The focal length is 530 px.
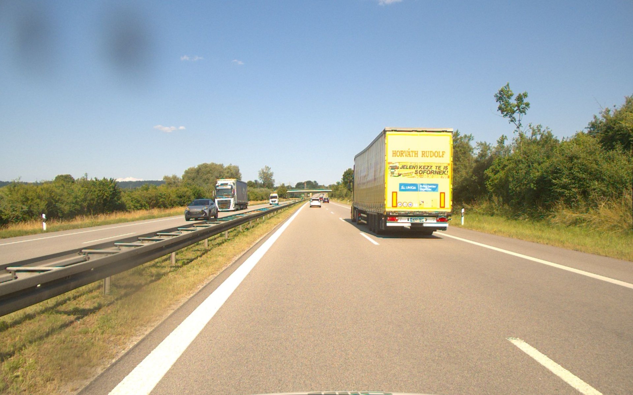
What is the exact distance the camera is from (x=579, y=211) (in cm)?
2397

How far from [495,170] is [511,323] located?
3234cm

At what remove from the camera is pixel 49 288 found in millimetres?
5701

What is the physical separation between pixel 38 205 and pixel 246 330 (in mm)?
49733

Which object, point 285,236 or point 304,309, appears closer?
point 304,309

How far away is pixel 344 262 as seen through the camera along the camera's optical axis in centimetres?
1272

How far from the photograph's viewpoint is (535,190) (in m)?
29.3

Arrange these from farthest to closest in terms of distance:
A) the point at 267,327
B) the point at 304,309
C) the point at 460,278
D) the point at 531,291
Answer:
the point at 460,278 → the point at 531,291 → the point at 304,309 → the point at 267,327

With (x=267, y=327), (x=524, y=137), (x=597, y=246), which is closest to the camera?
(x=267, y=327)

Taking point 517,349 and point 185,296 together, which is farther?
point 185,296

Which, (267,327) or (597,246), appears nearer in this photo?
(267,327)

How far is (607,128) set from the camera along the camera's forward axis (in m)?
28.5

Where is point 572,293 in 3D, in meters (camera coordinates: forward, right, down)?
(8.75, 4.11, 1.55)

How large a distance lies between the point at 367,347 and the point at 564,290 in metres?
5.13

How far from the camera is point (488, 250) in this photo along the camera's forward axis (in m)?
16.2

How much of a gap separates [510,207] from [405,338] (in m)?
28.5

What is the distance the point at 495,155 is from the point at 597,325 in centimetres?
3405

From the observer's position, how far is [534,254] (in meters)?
14.9

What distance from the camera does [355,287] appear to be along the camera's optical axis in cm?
922

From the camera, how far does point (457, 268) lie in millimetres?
11775

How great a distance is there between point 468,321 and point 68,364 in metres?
4.54

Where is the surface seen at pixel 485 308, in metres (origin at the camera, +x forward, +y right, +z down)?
(7.45, 2.29, 1.53)

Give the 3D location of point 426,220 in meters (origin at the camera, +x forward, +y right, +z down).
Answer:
(19.27, 3.79, 0.91)
